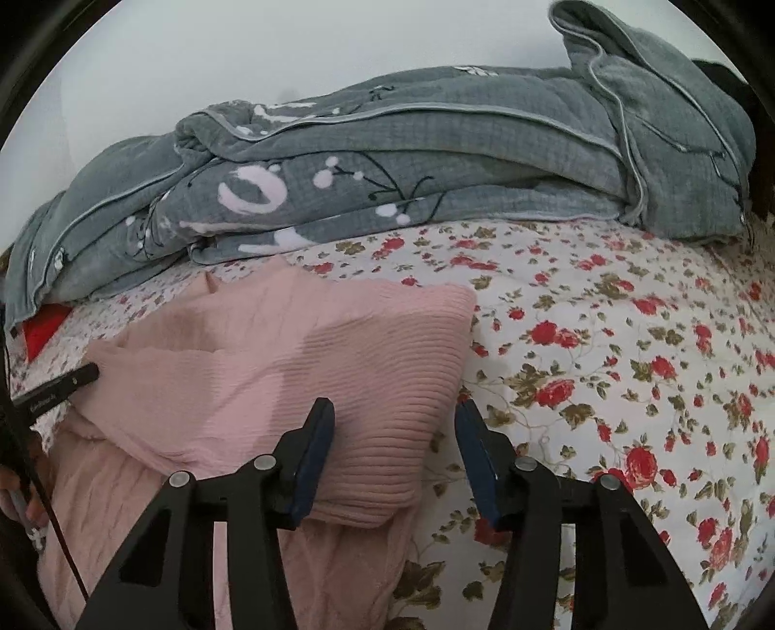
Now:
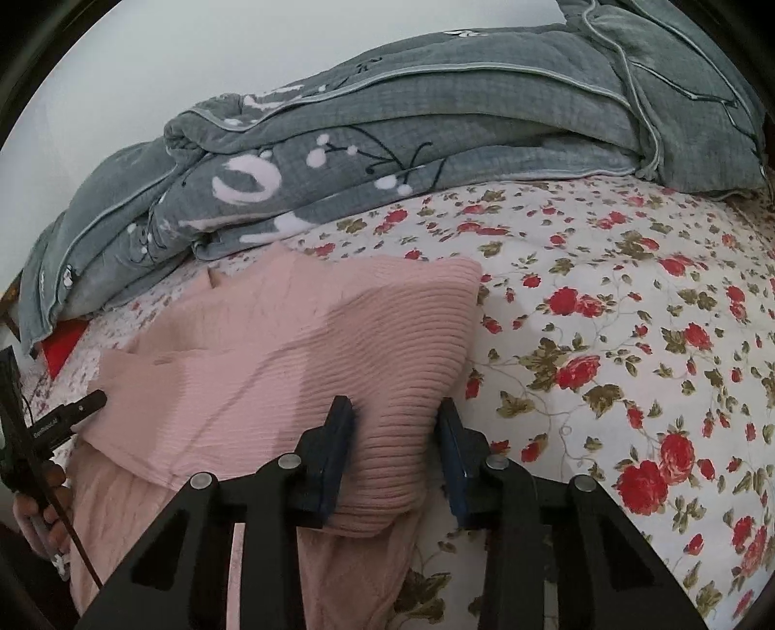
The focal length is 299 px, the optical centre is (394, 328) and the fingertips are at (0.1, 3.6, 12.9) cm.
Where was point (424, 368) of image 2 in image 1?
[423, 383]
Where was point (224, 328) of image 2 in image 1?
[221, 333]
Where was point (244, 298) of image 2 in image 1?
[243, 307]
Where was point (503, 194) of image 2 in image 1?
[495, 232]
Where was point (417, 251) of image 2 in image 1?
[412, 279]
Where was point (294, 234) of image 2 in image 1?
[293, 249]
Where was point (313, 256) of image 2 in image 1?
[312, 273]
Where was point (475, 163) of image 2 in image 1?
[472, 200]
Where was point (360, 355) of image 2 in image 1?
[356, 369]
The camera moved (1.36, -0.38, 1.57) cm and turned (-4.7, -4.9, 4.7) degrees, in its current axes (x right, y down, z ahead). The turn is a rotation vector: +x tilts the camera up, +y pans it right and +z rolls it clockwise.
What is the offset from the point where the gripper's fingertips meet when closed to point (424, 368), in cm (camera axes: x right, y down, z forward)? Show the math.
Same point in image 1: (423, 383)
Lens distortion: small
Without the rotation = (423, 383) rotated by (4.7, 4.9, -4.7) degrees = (452, 355)
Parallax in x = 452 - 424 = 28 px
Pixels from centre = 452 - 394 = 58 px
Depth = (focal length · move right - pixels from centre · move ahead) / parallax = (299 · 1.36 - 58 · 1.57) / 28 = (406.64 - 91.06) / 28 = 315.58 / 28 = 11.3 cm
Right of the camera = (x - centre x) · depth / focal length = (424 - 394) · 11.3 / 299 = 1.1 cm
Down from the camera = (y - centre y) · depth / focal length = (368 - 328) · 11.3 / 299 = 1.5 cm
Offset = (right, down, depth) - fingertips = (1.1, 1.5, 11.3) - (0.1, 3.6, 12.9) = (1.0, -2.1, -1.6) cm
Between the fingers? no
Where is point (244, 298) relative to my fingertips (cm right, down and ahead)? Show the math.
Same point in image 1: (243, 307)
Lens distortion: small
Without the rotation = (243, 307) rotated by (4.7, 4.9, -4.7) degrees = (271, 295)
Parallax in x = 271 - 244 = 27 px
Pixels from centre = 271 - 394 = -123 px
Depth = (focal length · move right - pixels from centre · move ahead) / parallax = (299 · 1.36 - (-123) · 1.57) / 27 = (406.64 - (-193.11)) / 27 = 599.75 / 27 = 22.2 cm
Right of the camera ≈ -12.3 cm
Down from the camera ≈ -2.4 cm
Offset = (right, down, depth) - fingertips = (-12.3, -2.4, 22.2) - (0.1, 3.6, 12.9) = (-12.4, -6.0, 9.3) cm
Between the fingers? no
